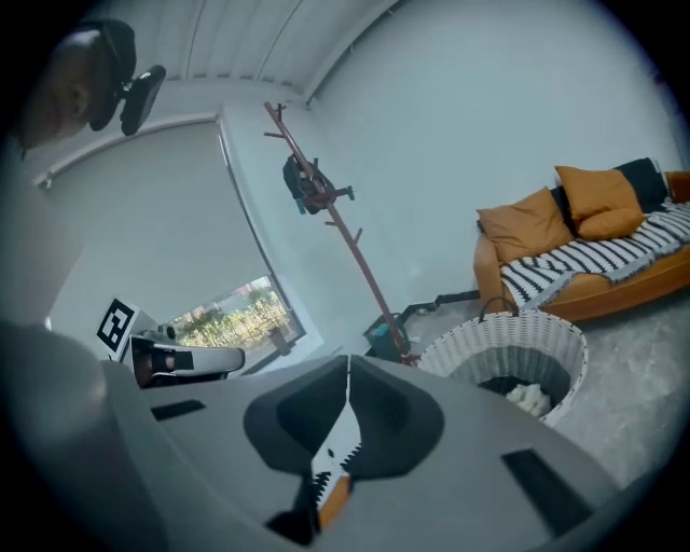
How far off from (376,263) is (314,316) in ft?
2.350

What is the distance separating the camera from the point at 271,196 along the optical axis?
37.41 inches

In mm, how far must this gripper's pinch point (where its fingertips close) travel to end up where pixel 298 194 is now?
714

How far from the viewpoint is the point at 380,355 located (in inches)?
40.36

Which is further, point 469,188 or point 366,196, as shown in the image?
point 366,196

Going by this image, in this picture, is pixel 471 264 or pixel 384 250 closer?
pixel 471 264

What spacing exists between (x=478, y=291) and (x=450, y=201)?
2.490 ft

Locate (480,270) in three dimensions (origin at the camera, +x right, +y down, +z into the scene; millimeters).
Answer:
(551, -28, 581)

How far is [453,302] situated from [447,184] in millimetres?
989

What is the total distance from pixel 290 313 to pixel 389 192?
1289 millimetres

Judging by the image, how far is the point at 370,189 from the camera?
1417 mm

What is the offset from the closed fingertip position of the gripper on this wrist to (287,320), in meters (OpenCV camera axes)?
(-0.478, 0.291, 1.096)

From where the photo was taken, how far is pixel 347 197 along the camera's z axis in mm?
1353

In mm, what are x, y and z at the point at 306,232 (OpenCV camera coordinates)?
(-290, -300, 1063)

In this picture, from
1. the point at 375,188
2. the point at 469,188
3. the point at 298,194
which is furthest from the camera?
the point at 375,188

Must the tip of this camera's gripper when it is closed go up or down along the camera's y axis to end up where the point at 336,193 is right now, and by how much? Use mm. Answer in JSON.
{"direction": "up", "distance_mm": 398}

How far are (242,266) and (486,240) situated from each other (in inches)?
59.11

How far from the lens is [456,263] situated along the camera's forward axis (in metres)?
1.184

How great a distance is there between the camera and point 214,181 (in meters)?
0.896

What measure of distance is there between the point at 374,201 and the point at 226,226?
123.9cm

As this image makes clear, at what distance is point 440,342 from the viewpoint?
47.6 cm

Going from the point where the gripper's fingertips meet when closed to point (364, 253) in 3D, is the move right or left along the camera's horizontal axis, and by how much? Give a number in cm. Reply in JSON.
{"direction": "right", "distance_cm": 13.3}

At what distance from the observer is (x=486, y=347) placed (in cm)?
44.2

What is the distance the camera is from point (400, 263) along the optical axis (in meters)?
1.526

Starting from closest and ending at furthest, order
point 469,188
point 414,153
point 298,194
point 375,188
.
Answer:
point 298,194 < point 469,188 < point 414,153 < point 375,188

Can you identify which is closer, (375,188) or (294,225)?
(294,225)

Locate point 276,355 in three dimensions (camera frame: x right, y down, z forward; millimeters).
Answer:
(-508, 547, 1016)
